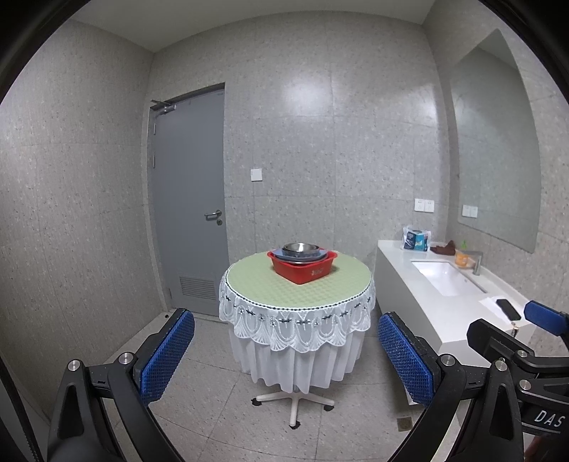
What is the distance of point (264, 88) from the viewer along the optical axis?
1.429m

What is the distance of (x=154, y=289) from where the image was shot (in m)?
2.013

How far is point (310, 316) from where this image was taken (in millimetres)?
602

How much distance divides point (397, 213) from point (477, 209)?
0.620m

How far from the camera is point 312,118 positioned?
1.435 meters

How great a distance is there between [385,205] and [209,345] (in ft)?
5.717

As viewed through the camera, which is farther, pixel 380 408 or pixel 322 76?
pixel 322 76

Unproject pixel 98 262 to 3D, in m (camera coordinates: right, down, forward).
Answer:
(-1.498, 0.119, 1.318)

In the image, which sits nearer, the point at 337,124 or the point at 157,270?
the point at 337,124

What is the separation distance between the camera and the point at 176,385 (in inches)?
46.11

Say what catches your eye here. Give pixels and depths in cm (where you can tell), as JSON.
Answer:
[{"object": "red plastic basin", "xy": [302, 270]}, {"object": "round table", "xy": [249, 284]}, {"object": "grey door", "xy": [189, 199], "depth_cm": 174.1}, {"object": "sink", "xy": [446, 277]}, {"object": "steel bowl", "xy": [300, 248], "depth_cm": 94.2}]

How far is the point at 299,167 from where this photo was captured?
1531mm

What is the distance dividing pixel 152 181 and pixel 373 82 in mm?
2084

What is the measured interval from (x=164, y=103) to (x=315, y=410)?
2.688 metres

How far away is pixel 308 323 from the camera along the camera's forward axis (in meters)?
0.605

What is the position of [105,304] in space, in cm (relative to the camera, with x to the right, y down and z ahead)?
(-149.8, 47.1, 136.4)

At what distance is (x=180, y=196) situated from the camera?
5.740 ft

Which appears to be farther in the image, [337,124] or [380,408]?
[337,124]
